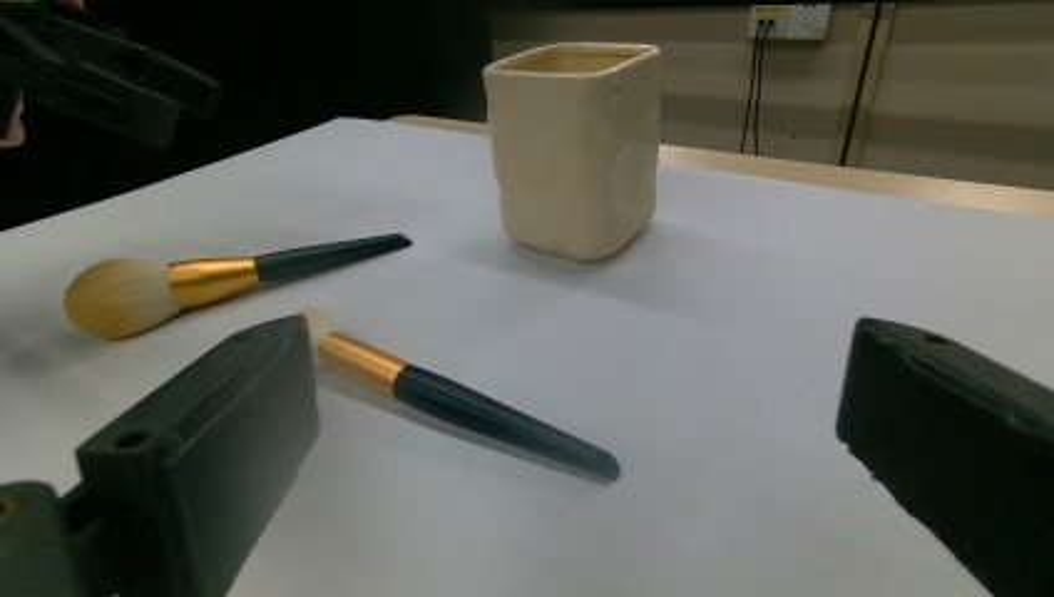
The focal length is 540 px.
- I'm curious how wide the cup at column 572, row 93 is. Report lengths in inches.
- 3.8 in wide.
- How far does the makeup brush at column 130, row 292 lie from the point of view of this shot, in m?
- The depth is 0.292 m.
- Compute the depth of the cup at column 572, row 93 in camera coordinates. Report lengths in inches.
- Looks like 10.4 in.
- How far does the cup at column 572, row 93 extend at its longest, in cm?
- Approximately 13.6 cm.
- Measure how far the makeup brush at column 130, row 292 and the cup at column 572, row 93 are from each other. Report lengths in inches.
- Approximately 10.2 in.
